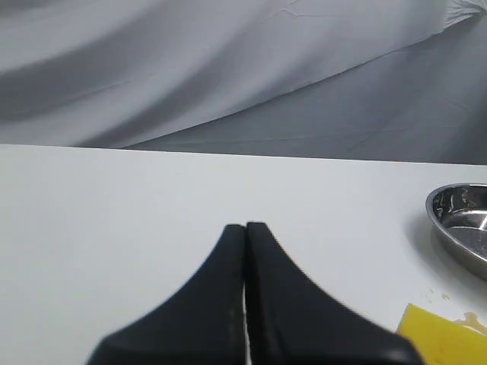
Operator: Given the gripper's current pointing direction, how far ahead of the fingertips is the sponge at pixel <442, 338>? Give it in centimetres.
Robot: 10.7 centimetres.
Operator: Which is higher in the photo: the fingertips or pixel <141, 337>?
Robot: The fingertips.
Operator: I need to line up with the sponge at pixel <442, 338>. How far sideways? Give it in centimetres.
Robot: 14.0 centimetres right.
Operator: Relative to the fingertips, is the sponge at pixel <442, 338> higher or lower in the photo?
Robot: Lower.
